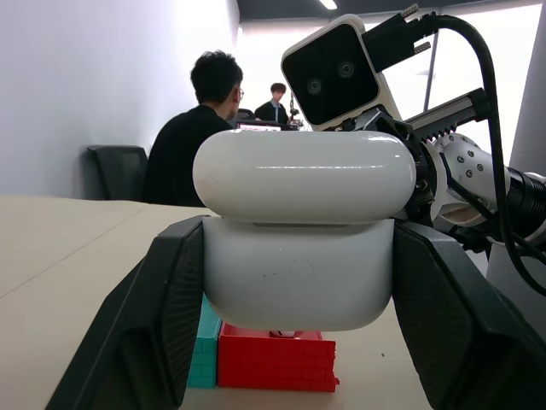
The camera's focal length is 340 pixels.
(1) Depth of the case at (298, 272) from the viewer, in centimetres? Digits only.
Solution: 8.3
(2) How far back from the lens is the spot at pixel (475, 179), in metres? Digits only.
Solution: 0.236
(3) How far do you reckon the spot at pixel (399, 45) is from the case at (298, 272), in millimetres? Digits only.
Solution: 140
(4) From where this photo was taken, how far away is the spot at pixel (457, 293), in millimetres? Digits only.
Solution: 61
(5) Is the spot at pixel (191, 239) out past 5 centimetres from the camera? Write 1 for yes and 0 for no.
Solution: 1
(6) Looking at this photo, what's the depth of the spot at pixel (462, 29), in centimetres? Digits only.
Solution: 15.0
